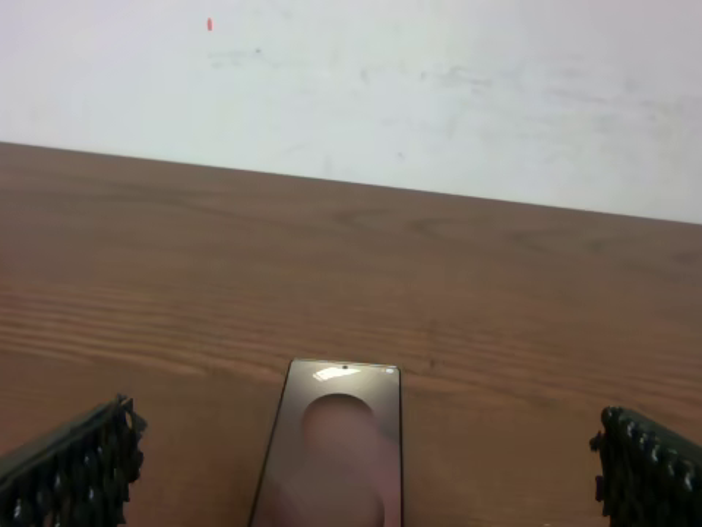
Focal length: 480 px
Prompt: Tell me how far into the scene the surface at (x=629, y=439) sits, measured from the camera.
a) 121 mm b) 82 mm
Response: b) 82 mm

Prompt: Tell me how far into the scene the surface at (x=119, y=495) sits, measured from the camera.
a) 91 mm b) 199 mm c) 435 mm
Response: a) 91 mm

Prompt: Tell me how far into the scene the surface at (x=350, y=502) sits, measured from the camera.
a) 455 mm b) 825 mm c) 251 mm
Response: c) 251 mm

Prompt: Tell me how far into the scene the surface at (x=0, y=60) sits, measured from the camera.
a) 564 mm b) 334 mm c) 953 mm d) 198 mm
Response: a) 564 mm

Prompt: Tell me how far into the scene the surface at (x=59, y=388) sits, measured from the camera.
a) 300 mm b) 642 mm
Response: a) 300 mm

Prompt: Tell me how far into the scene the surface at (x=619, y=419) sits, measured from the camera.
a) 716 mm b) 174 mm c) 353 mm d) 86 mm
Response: d) 86 mm

